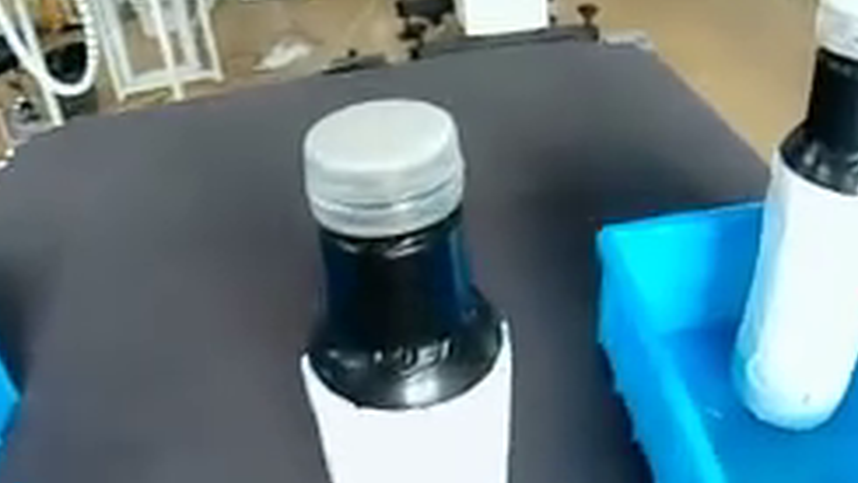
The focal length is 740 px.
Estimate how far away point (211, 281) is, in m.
0.48
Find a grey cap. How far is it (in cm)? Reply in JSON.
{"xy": [383, 162], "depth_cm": 17.4}
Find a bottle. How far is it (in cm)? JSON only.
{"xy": [835, 218], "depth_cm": 24.1}
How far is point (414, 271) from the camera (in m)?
0.19
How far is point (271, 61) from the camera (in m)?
3.01
